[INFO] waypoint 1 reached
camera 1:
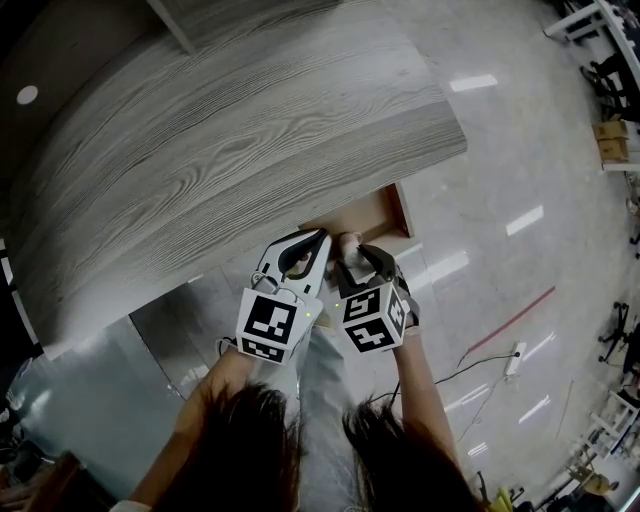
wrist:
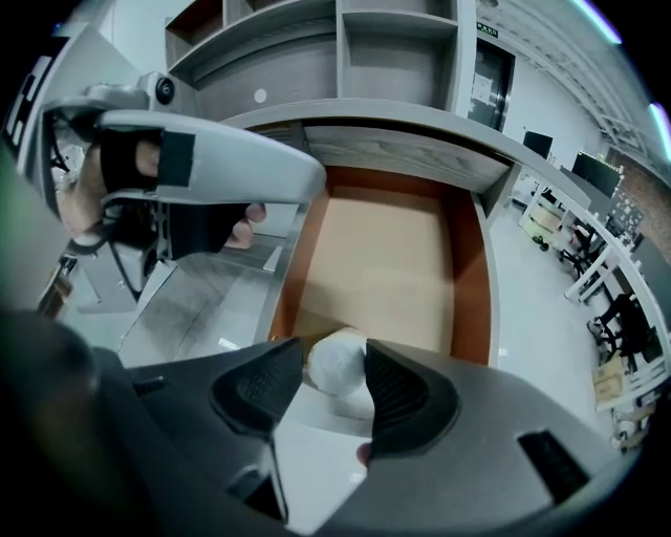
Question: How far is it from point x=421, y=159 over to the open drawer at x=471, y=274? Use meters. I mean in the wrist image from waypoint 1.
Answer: 0.125

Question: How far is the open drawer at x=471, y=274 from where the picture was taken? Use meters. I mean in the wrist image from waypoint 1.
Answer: 0.131

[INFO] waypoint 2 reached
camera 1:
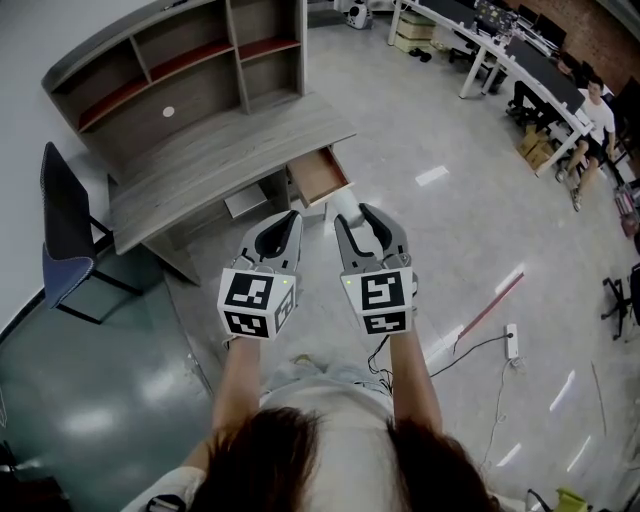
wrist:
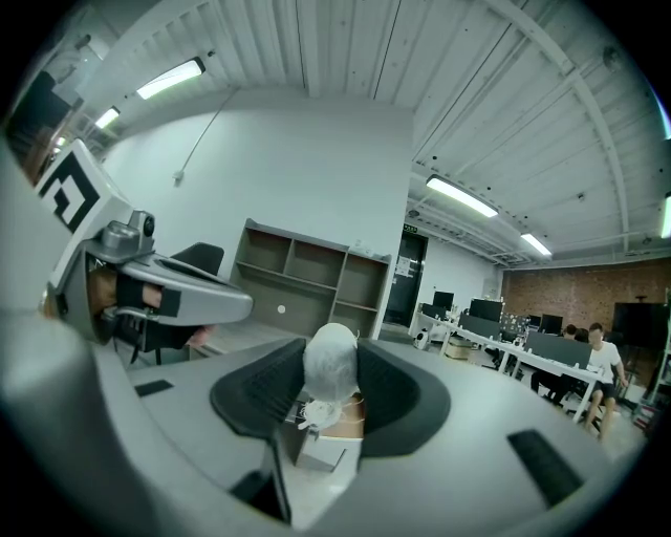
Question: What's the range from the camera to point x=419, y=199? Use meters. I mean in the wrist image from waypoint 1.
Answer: 0.207

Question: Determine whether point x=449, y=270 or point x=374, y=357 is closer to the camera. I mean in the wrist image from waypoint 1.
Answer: point x=374, y=357

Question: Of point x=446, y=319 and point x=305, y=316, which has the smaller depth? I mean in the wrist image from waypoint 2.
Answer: point x=305, y=316

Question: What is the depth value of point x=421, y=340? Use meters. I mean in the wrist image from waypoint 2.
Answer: 2.937

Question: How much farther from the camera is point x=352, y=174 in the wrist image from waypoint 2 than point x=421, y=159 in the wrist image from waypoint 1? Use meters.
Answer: 0.903

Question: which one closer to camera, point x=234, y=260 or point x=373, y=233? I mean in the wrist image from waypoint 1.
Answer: point x=373, y=233

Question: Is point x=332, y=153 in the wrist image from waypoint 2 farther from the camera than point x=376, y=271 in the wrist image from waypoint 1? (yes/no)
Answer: yes

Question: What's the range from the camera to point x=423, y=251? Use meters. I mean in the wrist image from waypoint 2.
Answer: 3.739

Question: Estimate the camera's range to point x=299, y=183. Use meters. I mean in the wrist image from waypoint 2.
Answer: 1.010

